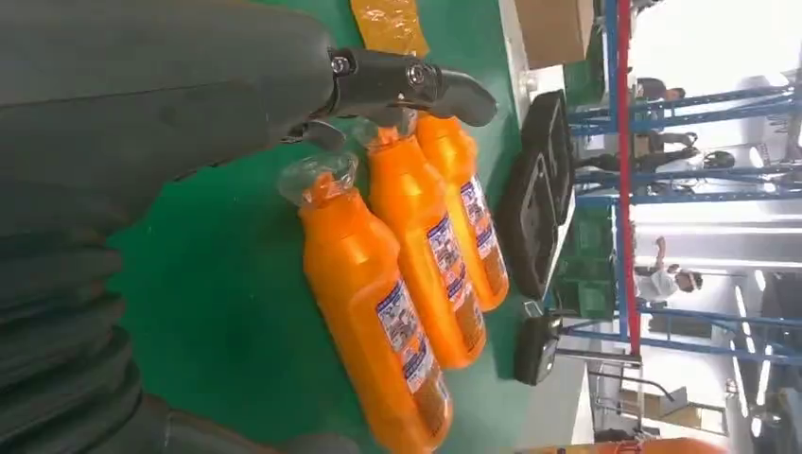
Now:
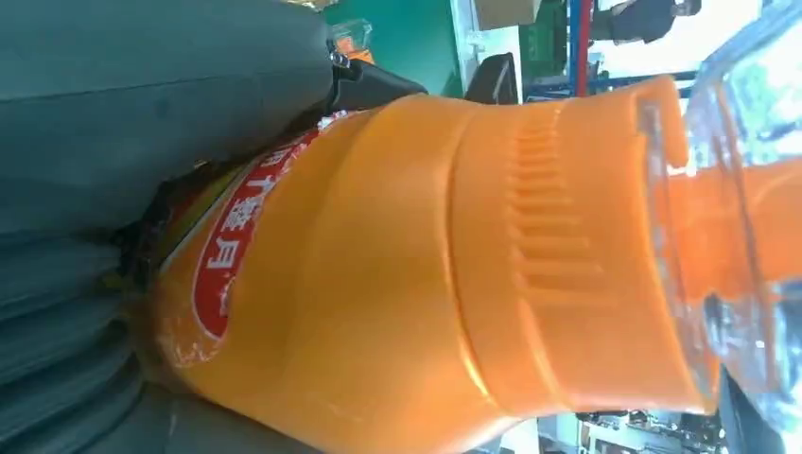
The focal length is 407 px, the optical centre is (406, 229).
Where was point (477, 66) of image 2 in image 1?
[529, 104]
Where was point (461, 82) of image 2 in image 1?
[518, 124]
